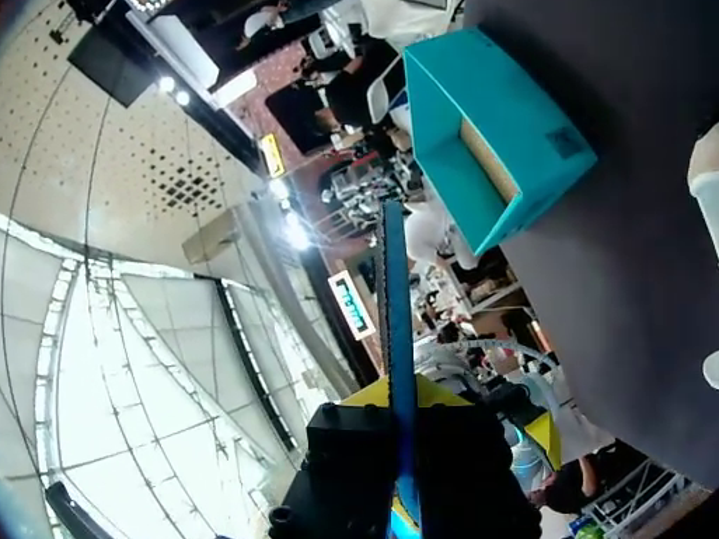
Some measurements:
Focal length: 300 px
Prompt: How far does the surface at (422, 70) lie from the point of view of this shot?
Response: 41.3 centimeters.

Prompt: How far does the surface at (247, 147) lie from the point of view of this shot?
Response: 610.6 centimeters.

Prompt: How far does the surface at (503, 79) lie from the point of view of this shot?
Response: 31.0 centimeters.

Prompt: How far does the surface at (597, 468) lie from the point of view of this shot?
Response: 104.8 centimeters.

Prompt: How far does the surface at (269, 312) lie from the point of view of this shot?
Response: 648.3 centimeters.

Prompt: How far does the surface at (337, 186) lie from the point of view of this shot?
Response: 494.3 centimeters.

